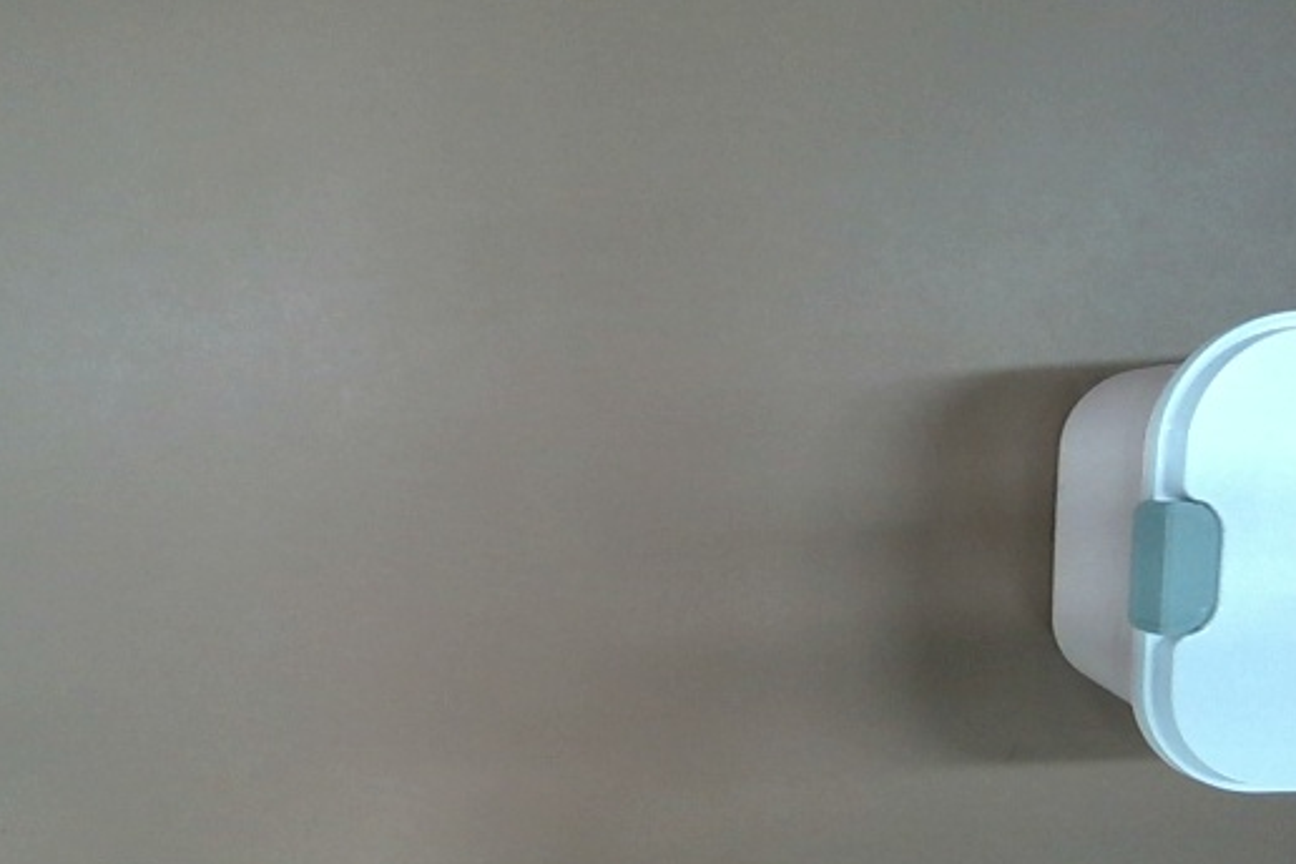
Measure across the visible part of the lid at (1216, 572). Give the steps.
Actual size ≈ 21.9 cm
Endpoints: (1216, 340), (1216, 784)
Apparent size = 784 − 340 = 444 px
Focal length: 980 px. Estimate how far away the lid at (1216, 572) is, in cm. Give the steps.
Depth = focal length × actual size ÷ apparent size = 980 × 21.9 ÷ 444 = 48.3 cm
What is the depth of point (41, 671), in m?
0.646
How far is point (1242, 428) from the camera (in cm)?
45.4
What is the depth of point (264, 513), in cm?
62.7
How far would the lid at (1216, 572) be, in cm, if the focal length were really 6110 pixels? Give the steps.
Depth = focal length × actual size ÷ apparent size = 6110 × 21.9 ÷ 444 = 301.4 cm
